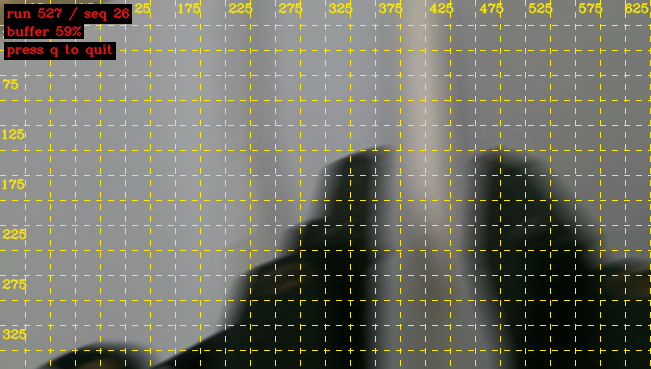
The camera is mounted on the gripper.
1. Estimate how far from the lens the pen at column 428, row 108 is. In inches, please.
The camera is 5.3 in from the pen at column 428, row 108.
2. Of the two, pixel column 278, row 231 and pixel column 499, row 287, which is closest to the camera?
Pixel column 499, row 287 is closer to the camera.
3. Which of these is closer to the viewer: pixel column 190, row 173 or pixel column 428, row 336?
Pixel column 428, row 336, I think.
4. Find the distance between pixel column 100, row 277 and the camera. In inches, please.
It's about 5.6 in away.
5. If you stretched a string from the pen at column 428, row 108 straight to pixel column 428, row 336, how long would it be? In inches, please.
Roughly 2.2 in.
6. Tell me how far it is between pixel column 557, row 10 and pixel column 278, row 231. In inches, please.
It's about 4.2 in.
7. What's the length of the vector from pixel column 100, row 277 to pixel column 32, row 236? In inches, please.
It comes to 0.9 in.
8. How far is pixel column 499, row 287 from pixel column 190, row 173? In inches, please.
~3.7 in
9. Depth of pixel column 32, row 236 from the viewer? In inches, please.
About 5.8 in from the camera.
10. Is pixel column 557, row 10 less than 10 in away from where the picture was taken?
yes
